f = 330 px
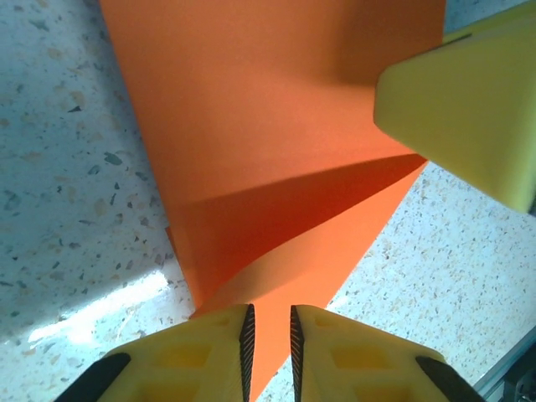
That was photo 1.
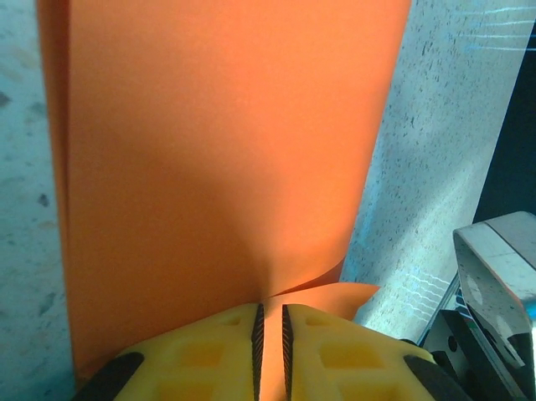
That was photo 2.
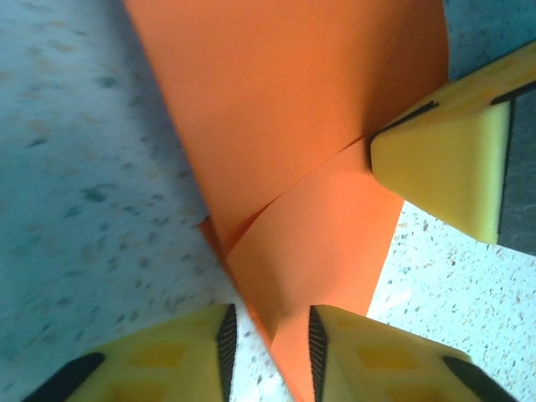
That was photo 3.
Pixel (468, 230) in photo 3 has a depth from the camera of 8.3 centimetres.
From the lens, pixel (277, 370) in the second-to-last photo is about 11.9 centimetres away.
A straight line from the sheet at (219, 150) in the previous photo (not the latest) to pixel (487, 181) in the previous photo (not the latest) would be 62.4 centimetres long.
